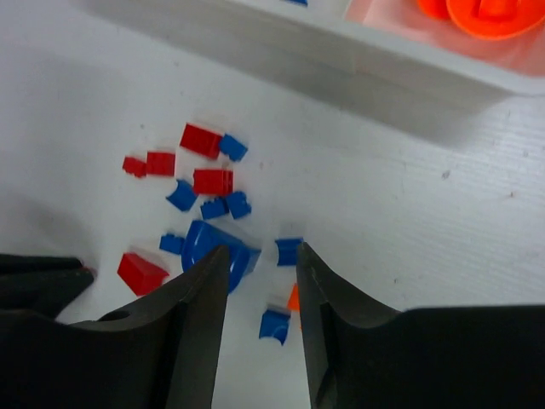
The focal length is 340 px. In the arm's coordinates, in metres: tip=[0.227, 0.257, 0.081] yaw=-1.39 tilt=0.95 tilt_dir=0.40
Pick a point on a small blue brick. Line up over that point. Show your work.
Small blue brick: pixel (232, 148)
Going straight down, the gripper lands at: (292, 243)
Gap right in the image ≈ -0.036 m
Gap up in the image ≈ 0.058 m
Image right, in the arm's axes = (cos(yaw), sin(yaw)) = (cos(-1.39), sin(-1.39)) = (0.180, -0.984)
Image up, in the arm's axes = (-sin(yaw), cos(yaw)) = (0.984, 0.180)
Move = gap right × image right + gap up × image up = -0.036 × (0.180, -0.984) + 0.058 × (0.984, 0.180) = (0.051, 0.046) m
Target = tip + move = (0.227, 0.257) + (0.051, 0.046) = (0.278, 0.303) m
Length of the move = √(0.051² + 0.046²) = 0.069 m
Lined up before moving (within 0.02 m)? 0.069 ≥ 0.02, so no
